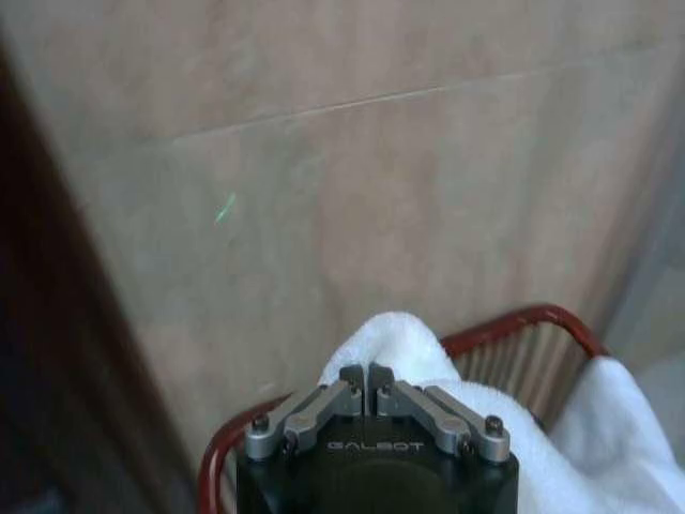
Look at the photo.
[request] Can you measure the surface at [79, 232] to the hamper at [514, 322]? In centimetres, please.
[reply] 35.9 centimetres
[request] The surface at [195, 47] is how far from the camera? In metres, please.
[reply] 0.187 metres
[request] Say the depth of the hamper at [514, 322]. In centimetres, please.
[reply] 34.8 centimetres
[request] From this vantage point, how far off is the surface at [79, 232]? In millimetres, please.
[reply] 199 millimetres
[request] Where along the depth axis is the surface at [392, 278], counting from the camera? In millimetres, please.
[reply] 299 millimetres
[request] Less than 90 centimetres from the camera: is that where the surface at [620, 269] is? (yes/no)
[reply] yes
